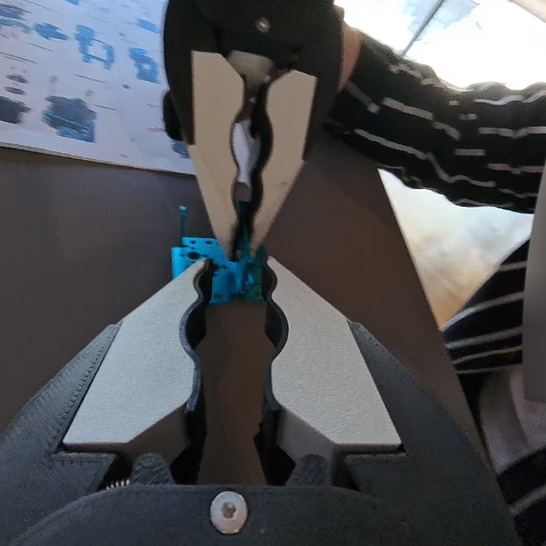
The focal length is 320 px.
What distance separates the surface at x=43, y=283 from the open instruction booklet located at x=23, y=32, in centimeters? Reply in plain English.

From the surface at x=43, y=283 to the open instruction booklet located at x=23, y=32 it is 23 cm.

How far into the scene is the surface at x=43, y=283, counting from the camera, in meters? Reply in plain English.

The surface at x=43, y=283 is at a depth of 0.15 m.

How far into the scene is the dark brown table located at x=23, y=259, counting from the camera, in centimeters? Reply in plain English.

The dark brown table located at x=23, y=259 appears at a camera distance of 15 cm.

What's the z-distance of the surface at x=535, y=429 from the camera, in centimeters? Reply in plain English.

The camera sees the surface at x=535, y=429 at a depth of 31 cm.

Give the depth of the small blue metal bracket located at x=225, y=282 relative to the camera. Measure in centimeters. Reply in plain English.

Looking through the camera, the small blue metal bracket located at x=225, y=282 is about 18 cm away.

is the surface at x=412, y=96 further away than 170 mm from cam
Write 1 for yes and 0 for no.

1

